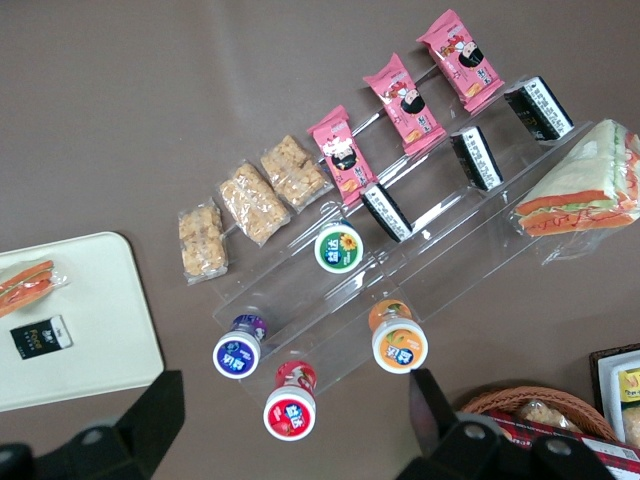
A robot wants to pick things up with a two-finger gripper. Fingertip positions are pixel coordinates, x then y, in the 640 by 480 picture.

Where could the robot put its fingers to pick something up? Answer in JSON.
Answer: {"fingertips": [[368, 224], [401, 198]]}

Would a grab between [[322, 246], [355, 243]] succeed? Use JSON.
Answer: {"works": false, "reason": "too_narrow"}

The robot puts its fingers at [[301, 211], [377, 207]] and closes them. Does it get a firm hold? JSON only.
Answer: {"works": false, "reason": "slips"}

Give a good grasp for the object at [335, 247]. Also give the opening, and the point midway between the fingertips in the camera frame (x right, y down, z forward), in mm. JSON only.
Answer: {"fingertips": [[308, 246], [369, 242]], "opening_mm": 74, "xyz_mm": [18, 5, 463]}

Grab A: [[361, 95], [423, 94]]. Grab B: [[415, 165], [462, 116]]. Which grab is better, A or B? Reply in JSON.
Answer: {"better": "A", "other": "off_balance"}

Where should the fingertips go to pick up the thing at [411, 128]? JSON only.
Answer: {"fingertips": [[386, 136], [425, 96]]}

